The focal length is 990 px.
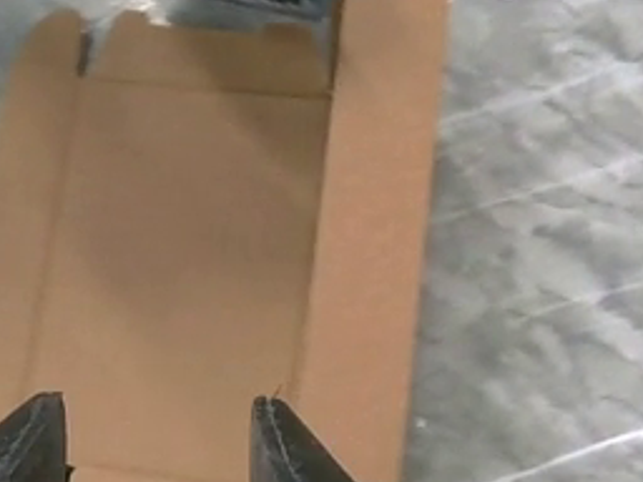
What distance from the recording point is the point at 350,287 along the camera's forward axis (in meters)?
0.21

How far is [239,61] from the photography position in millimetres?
317

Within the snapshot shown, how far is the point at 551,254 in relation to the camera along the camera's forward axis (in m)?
0.30

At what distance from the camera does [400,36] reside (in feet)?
0.73

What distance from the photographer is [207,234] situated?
303 mm

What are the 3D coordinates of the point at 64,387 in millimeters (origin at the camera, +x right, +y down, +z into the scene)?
(-79, 45, 294)

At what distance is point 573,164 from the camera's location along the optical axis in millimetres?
306

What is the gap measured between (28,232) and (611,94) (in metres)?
0.18

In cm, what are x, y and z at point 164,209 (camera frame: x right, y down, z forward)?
(-4.9, -1.0, 30.6)

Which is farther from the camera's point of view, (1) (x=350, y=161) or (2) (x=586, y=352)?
(2) (x=586, y=352)

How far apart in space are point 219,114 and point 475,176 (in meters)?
0.08

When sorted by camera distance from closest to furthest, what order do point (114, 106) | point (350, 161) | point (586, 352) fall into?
point (350, 161)
point (586, 352)
point (114, 106)

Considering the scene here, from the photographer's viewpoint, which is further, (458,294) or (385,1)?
(458,294)

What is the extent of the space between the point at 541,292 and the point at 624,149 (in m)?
0.05

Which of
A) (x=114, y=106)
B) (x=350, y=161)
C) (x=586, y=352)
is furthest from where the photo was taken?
(x=114, y=106)

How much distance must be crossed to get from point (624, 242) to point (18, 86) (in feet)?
0.64

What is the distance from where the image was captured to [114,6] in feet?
1.07

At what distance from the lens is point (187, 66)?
317 millimetres

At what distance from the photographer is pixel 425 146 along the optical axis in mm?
221

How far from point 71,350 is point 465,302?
11.9 centimetres

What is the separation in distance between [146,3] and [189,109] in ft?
0.13

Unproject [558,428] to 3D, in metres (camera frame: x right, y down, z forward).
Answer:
(0.066, 0.053, 0.288)
